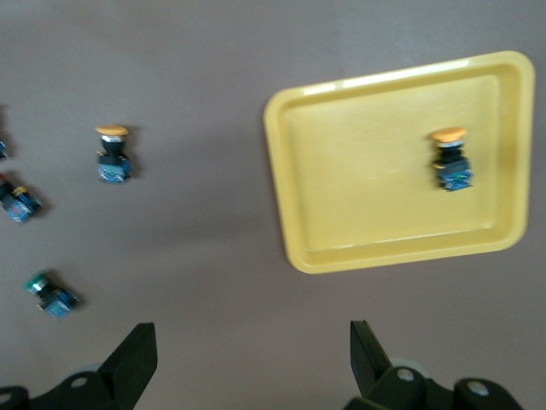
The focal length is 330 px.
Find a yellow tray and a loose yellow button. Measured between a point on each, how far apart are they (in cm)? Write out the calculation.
Yellow tray: pixel (341, 154), depth ≈ 46.4 cm
Loose yellow button: pixel (112, 155), depth ≈ 45.6 cm
Offset in the image plane ≈ 32.0 cm
Depth offset = 46.4 - 45.6 = 0.8 cm
Distance = sqrt(offset in the image plane^2 + depth offset^2) = sqrt(32.0^2 + 0.8^2) = 32.0 cm
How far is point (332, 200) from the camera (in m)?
0.48
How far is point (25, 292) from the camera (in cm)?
55.8
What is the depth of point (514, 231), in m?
0.46
